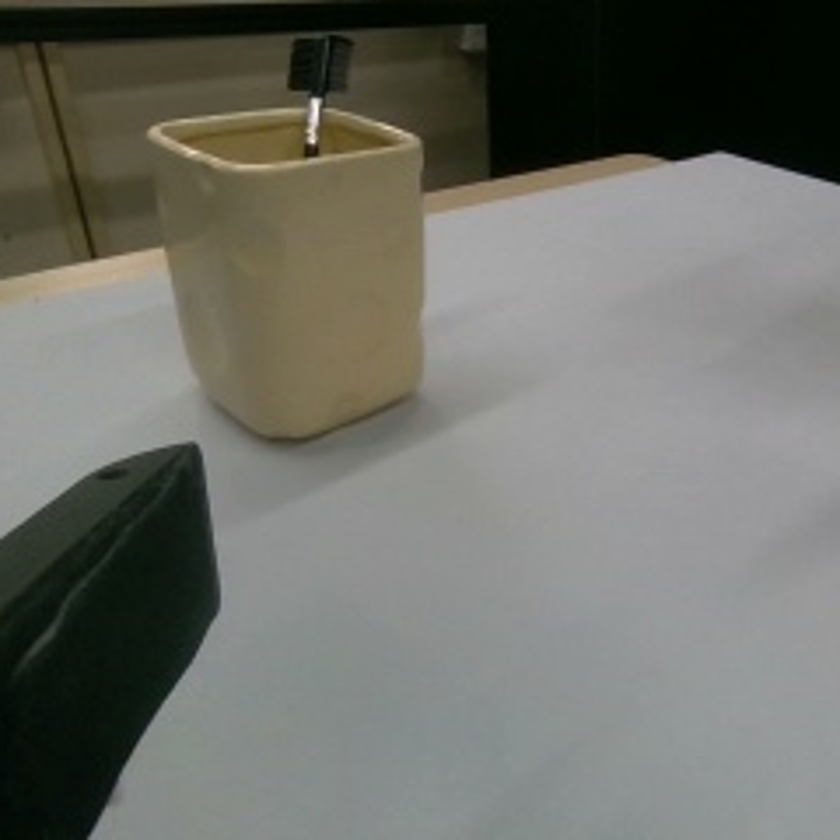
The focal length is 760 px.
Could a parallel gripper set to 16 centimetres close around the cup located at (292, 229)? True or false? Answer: true
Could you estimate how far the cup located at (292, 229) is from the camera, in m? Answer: ~0.250 metres
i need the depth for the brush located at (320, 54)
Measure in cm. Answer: ~30.9 centimetres
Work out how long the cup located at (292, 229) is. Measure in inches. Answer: ~5.3 inches
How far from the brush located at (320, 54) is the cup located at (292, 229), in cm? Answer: ~10.5 centimetres
